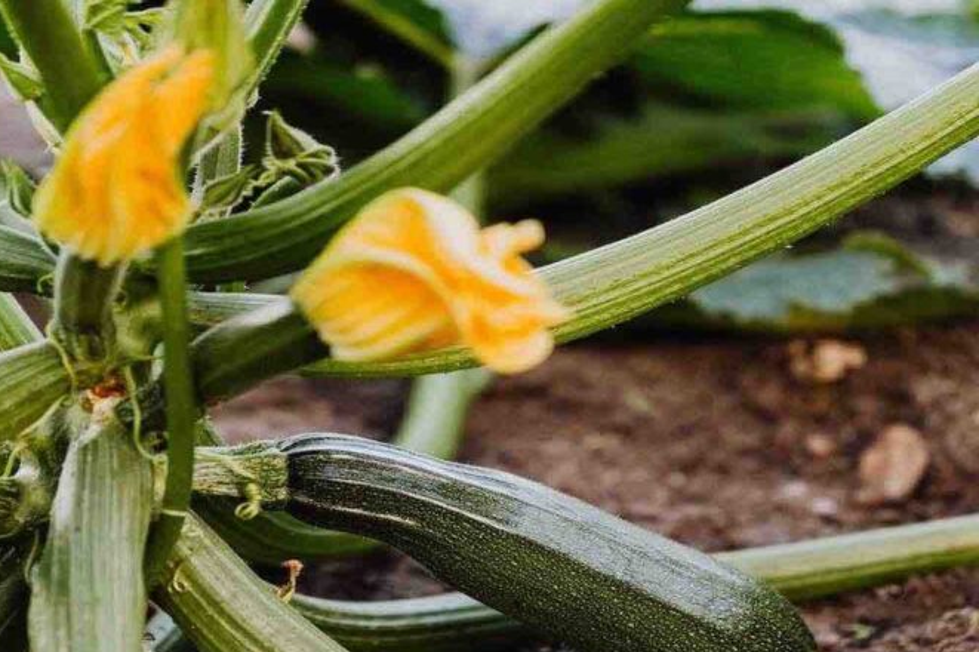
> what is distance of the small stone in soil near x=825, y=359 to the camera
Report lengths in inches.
That's 41.1 in.
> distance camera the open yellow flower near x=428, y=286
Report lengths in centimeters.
Close to 59.3 cm.
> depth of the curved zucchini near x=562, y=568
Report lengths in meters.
Its depth is about 0.719 m.
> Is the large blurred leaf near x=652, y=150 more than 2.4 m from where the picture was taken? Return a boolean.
false
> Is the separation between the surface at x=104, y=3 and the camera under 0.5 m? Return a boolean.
false
